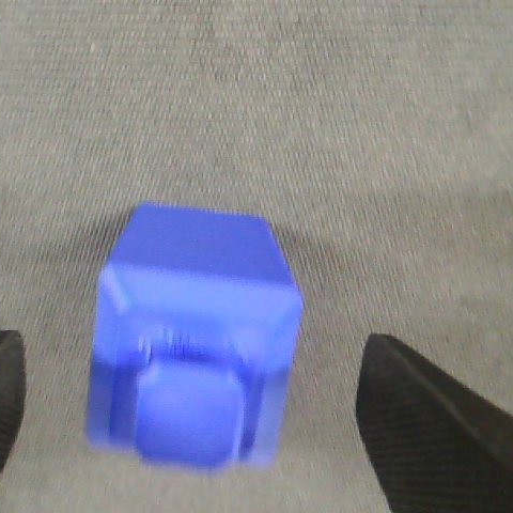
**How wide is the blue block, so I know how far to open the claw in cm?**
Roughly 4.5 centimetres.

**In this picture, how far from the camera is the blue block in cm?**
Roughly 11.4 centimetres.

